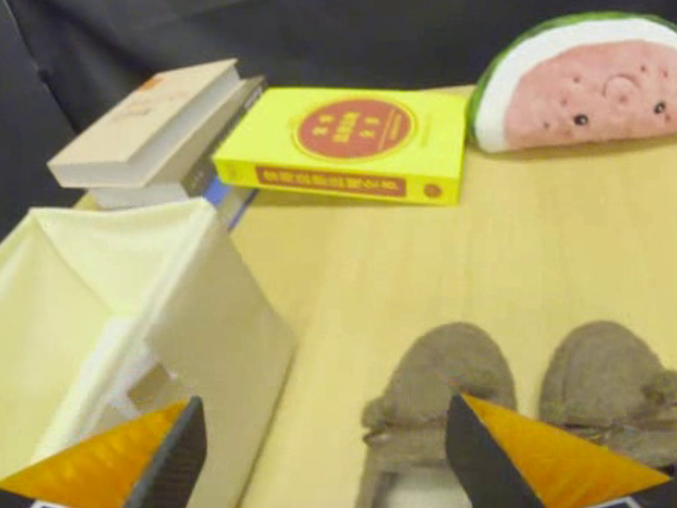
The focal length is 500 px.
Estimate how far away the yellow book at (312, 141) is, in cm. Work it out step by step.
True span ~ 25.8 cm
Opposite edges: (227, 136), (463, 150)
Span in pixels = sqrt((463 - 227)**2 + (150 - 136)**2) = 236 px
Depth = focal length * true span / span in pixels = 500 * 25.8 / 236 = 54.7 cm
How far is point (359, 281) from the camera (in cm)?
41.3
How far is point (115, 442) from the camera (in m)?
0.100
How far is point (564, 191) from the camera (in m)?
0.449
